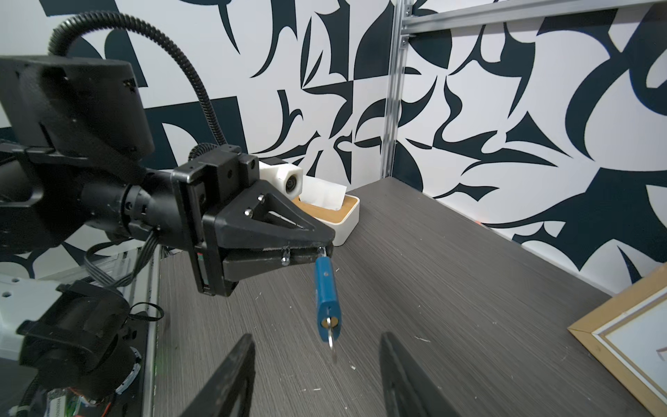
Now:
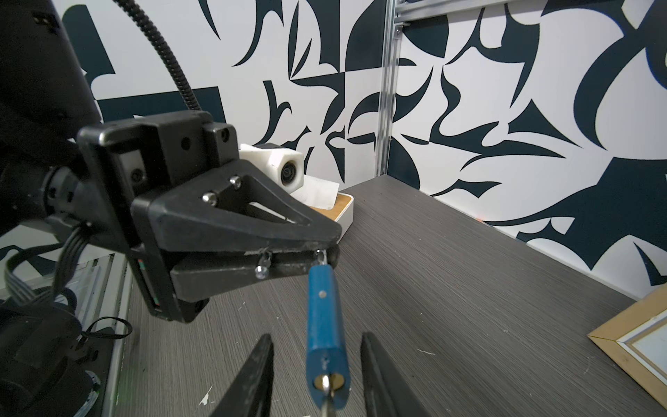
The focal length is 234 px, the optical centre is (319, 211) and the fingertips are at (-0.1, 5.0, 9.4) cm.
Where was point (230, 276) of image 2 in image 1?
[263, 264]
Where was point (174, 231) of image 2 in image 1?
[231, 235]
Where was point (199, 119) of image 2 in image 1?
[237, 155]
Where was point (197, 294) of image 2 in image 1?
[238, 276]
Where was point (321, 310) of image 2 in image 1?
[325, 282]
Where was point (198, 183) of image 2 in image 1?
[240, 202]
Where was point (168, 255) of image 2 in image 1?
[222, 250]
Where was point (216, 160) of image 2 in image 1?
[247, 183]
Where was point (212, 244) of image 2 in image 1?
[254, 243]
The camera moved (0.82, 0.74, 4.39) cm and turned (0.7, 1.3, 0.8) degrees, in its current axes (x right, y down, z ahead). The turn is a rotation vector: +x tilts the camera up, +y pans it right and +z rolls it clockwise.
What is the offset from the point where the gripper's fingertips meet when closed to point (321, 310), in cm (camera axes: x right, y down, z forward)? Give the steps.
Same point in image 1: (325, 282)
Lens distortion: small, but non-square pixels can throw off triangulation
Depth by eye ≈ 7.9 cm
Right of the camera ≈ 0.1 cm
Down from the camera ≈ 3.1 cm
From the fingertips = (right, down, depth) − fingertips = (0.1, 3.1, 7.9) − (-0.1, 5.0, 9.4) = (0.2, -1.9, -1.5) cm
Would the fingertips close on that exact spot? no
